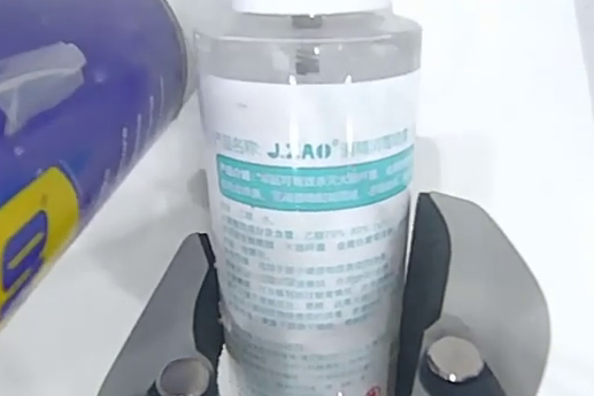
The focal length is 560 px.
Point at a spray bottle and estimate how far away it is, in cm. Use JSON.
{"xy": [308, 82], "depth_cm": 8.3}
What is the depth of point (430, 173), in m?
0.131
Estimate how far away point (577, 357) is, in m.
0.157
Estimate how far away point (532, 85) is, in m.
0.121
